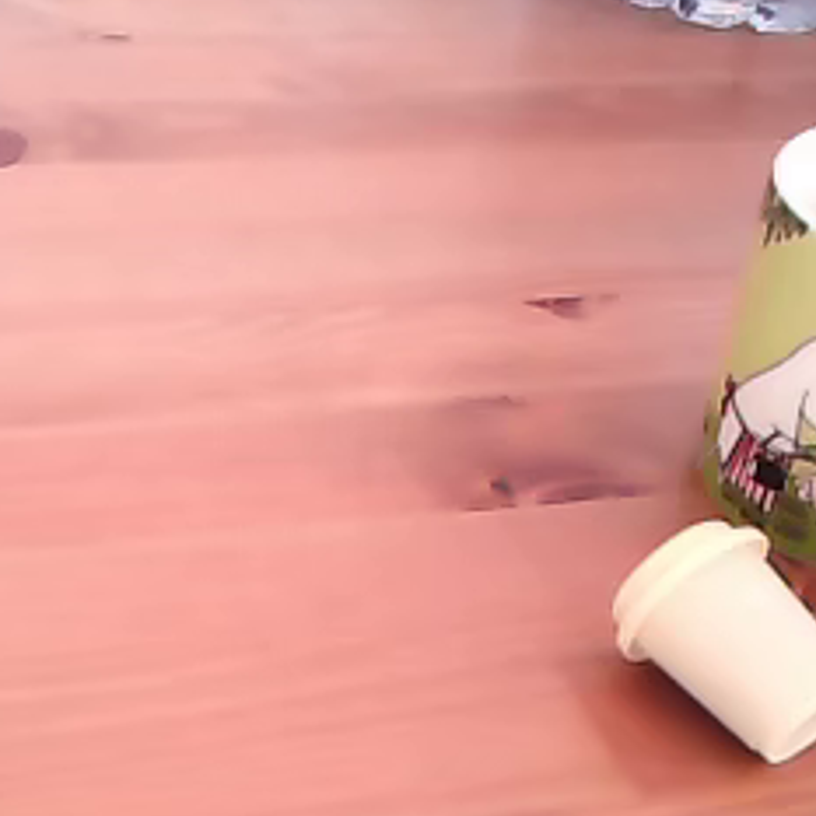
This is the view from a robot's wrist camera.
Q1. Does the cream coffee capsule have a width smaller than 2 inches? Answer yes or no.
A1. Yes

Q2. what sideways direction should the cream coffee capsule move in to be centred in the image horizontally?
A2. Left

